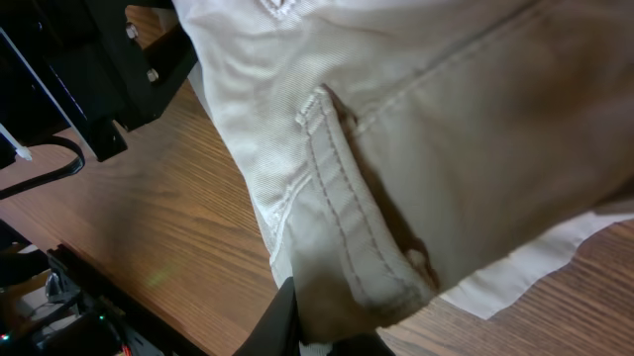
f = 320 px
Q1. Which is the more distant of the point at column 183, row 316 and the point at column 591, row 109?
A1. The point at column 183, row 316 is further.

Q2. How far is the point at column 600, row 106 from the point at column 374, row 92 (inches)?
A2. Somewhere around 3.8 in.

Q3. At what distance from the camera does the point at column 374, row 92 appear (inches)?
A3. Close to 6.5 in.

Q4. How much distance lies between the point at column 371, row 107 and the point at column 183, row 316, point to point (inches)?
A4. 13.2 in or so.

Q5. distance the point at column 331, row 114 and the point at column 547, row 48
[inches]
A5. My estimate is 3.9 in.

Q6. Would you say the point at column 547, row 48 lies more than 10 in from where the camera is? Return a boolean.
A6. false

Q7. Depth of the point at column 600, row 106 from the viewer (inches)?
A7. The camera is 5.3 in from the point at column 600, row 106.

